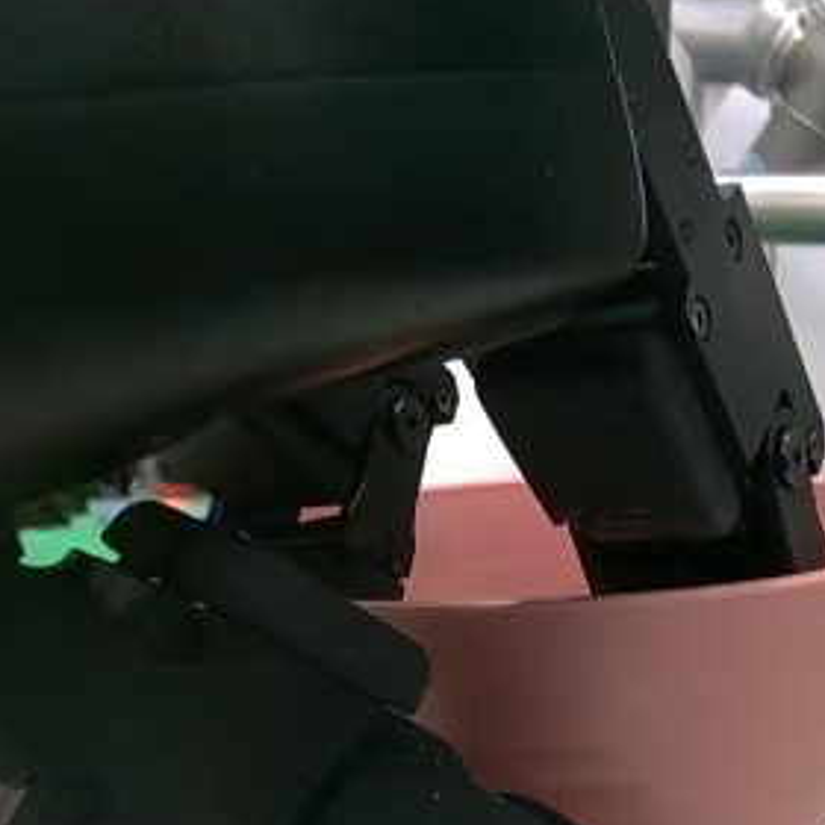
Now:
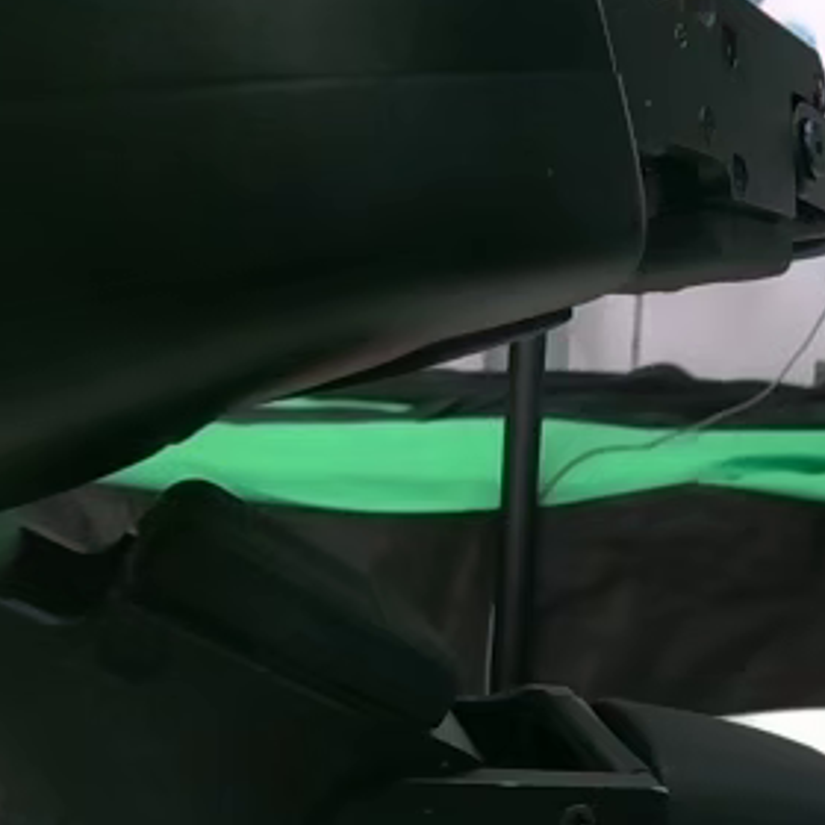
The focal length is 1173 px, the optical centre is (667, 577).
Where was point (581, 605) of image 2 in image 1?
hidden
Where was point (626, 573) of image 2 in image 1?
hidden
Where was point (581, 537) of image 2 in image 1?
hidden
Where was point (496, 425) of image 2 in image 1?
hidden
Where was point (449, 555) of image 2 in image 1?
hidden
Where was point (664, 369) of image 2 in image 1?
hidden
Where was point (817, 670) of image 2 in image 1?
out of view
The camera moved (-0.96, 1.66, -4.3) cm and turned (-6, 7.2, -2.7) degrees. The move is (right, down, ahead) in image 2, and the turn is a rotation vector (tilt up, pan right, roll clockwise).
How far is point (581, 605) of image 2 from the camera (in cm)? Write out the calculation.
Match in image 1: hidden, so can't triangulate
Depth ≈ 83.3 cm
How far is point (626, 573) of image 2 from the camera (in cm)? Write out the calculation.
Match in image 1: hidden, so can't triangulate
Depth ≈ 83.6 cm
